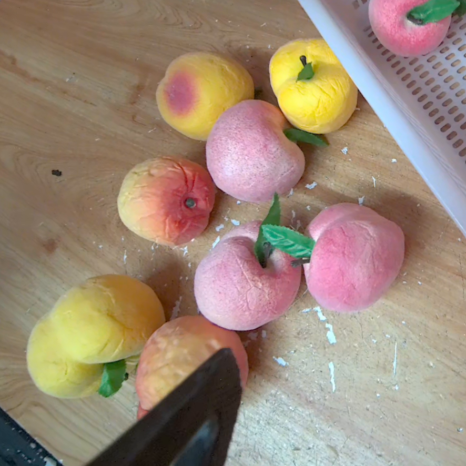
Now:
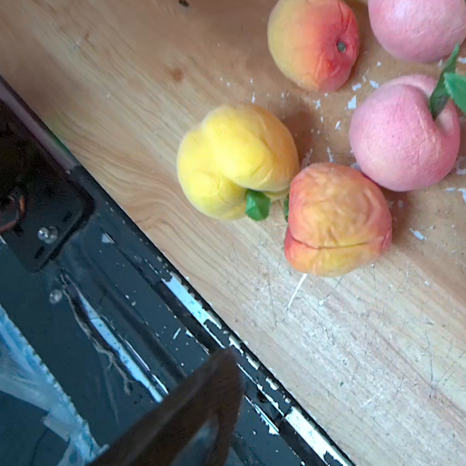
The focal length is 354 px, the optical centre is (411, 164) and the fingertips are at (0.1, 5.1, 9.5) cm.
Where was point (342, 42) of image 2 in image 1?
[190, 199]
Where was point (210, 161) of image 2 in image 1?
[57, 349]
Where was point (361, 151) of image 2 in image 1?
[200, 306]
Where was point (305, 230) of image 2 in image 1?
[148, 399]
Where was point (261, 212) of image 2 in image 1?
[113, 386]
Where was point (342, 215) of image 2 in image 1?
[183, 375]
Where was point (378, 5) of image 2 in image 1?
[212, 167]
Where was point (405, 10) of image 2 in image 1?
[231, 170]
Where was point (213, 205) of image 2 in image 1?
[64, 390]
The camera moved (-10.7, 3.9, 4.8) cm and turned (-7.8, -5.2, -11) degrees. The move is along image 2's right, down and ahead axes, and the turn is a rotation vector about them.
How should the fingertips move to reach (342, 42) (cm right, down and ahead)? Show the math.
Match in image 1: (190, 199)
Lens distortion: small
Corrected for the turn = (190, 199) rotated by (7.8, 5.2, 11) degrees = (234, 113)
Parallax in x = 234 - 342 = -108 px
Pixels from centre = 234 - 411 = -177 px
Depth = (focal length * move right - pixels from centre * move ahead) / parallax = (354 * (-10.7) - (-177) * 4.8) / (-108) = (-3787.8 - (-849.6)) / (-108) = -2938.2 / (-108) = 27.2 cm
Right of the camera: about -5.3 cm
Down from the camera: about -8.7 cm
Offset = (right, down, depth) - fingertips = (-5.3, -8.7, 27.2) - (0.1, 5.1, 9.5) = (-5.4, -13.8, 17.7) cm
Would closing now pinch that exact spot? no
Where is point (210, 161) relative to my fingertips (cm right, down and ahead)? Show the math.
Match in image 1: (57, 349)
Lens distortion: small
Corrected for the turn = (57, 349) rotated by (7.8, 5.2, 11) degrees = (109, 222)
Parallax in x = 109 - 210 = -101 px
Pixels from centre = 109 - 411 = -302 px
Depth = (focal length * move right - pixels from centre * move ahead) / parallax = (354 * (-10.7) - (-302) * 4.8) / (-101) = (-3787.8 - (-1449.6)) / (-101) = -2338.2 / (-101) = 23.2 cm
Right of the camera = (x - centre x) * depth / focal length = (210 - 411) * 23.2 / 354 = -13.2 cm
Down from the camera = (y - centre y) * depth / focal length = (161 - 164) * 23.2 / 354 = -0.2 cm
Offset = (right, down, depth) - fingertips = (-13.2, -0.2, 23.2) - (0.1, 5.1, 9.5) = (-13.3, -5.3, 13.7) cm
Would closing now pinch that exact spot? no
